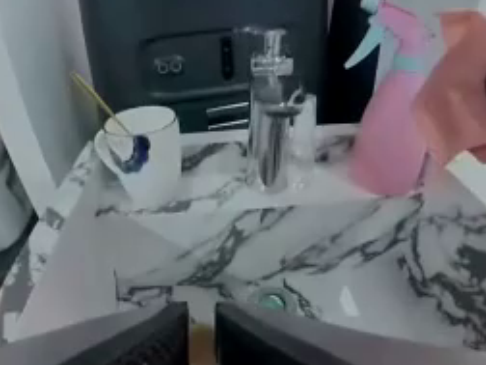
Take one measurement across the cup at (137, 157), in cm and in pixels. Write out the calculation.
Real size ≈ 10.5 cm
Edges: (137, 109), (137, 203)
Apparent size = 203 − 109 = 94 px
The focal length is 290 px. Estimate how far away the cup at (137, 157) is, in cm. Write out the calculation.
Depth = focal length × real size ÷ apparent size = 290 × 10.5 ÷ 94 = 32.4 cm
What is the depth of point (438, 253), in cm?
28.4
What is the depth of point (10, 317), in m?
0.161
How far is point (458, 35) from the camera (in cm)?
14.4
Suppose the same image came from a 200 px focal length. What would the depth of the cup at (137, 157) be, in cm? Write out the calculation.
Depth = focal length × real size ÷ apparent size = 200 × 10.5 ÷ 94 = 22.3 cm
